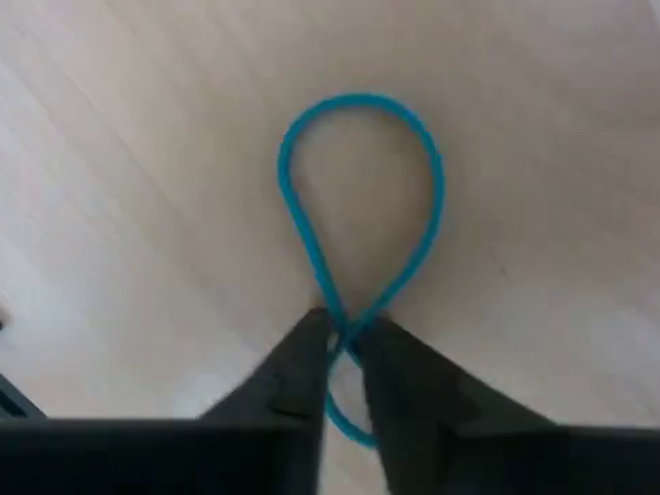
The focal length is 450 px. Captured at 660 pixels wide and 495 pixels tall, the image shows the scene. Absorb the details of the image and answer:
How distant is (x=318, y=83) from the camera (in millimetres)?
78

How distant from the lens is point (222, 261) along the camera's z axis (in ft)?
0.311

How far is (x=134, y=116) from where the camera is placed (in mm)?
85

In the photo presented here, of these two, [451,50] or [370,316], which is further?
[370,316]

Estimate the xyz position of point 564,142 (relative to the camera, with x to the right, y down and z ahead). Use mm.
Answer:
(39, -17, 76)

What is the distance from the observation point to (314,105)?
7.9 cm

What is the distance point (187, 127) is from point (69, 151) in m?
0.028

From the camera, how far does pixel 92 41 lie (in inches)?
3.17

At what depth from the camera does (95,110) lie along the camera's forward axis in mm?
86

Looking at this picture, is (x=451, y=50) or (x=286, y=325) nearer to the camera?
(x=451, y=50)

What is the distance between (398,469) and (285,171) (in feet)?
0.187

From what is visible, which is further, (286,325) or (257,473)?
(286,325)

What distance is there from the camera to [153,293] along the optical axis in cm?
10.1

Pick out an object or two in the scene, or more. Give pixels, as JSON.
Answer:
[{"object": "blue rubber band", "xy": [362, 206]}]

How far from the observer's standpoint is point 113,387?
0.377 feet

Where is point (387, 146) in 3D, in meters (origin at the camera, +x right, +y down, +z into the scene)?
(0.010, -0.018, 0.080)

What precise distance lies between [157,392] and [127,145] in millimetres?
64

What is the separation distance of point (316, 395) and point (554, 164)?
0.181 ft
